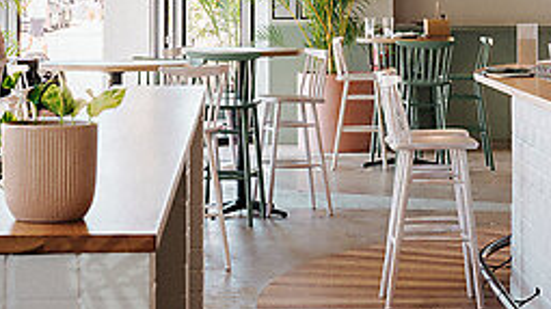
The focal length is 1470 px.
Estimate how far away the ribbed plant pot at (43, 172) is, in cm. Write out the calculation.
Edge pixels: (52, 119), (52, 224)
Physical size ≈ 18.9 cm
Size in pixels = 224 − 119 = 105 px
Depth = focal length × physical size ÷ size in pixels = 1470 × 18.9 ÷ 105 = 264.6 cm
